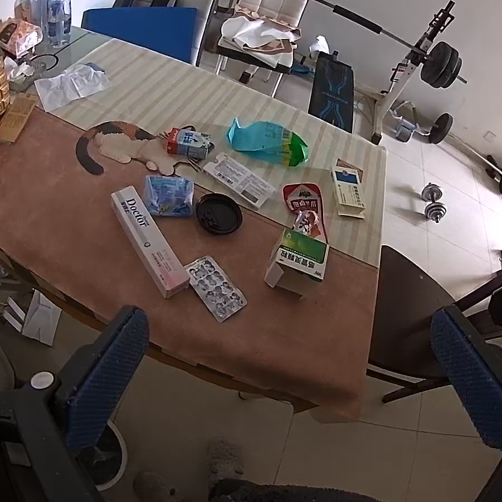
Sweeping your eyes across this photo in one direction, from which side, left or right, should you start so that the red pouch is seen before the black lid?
right
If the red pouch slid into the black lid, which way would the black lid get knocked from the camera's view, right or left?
left
